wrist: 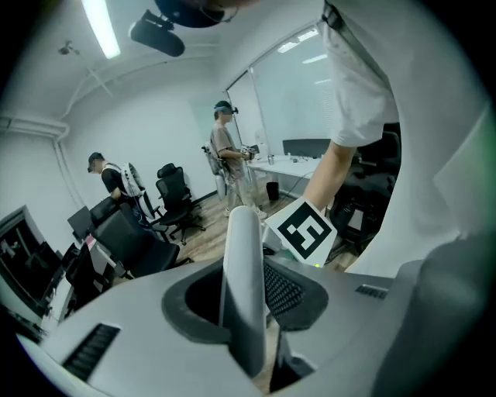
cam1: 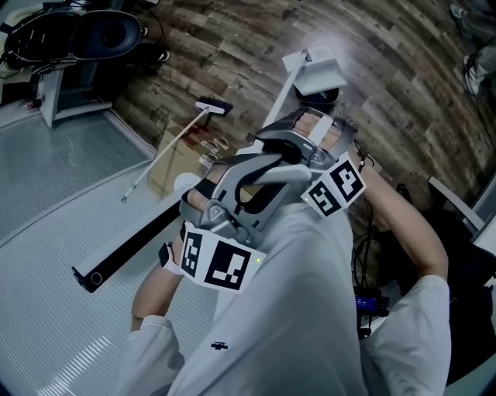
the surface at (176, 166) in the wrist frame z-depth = 2.4 m.
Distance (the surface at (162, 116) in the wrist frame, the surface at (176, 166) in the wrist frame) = 1.2 m.
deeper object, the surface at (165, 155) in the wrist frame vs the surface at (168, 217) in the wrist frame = The surface at (165, 155) in the wrist frame.
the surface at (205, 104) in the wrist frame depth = 2.3 m.
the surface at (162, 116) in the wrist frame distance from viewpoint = 1.9 m.
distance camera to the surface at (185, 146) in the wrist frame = 2.4 m.
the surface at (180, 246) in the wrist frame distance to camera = 1.7 m.
